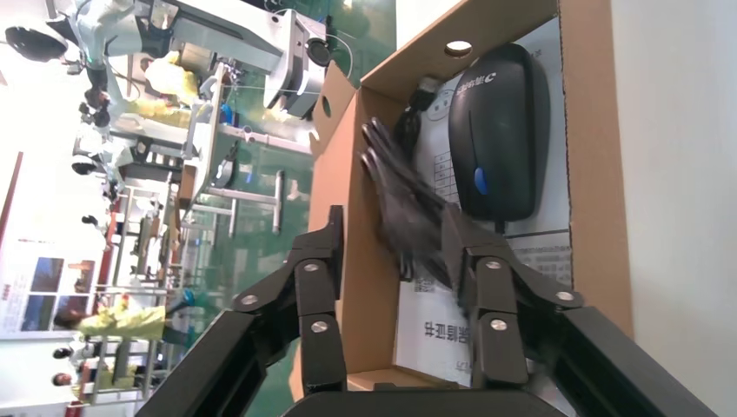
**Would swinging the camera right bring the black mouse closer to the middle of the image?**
yes

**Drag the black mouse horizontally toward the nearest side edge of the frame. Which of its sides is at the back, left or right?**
left

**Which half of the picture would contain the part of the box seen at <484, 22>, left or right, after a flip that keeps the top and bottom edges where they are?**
left

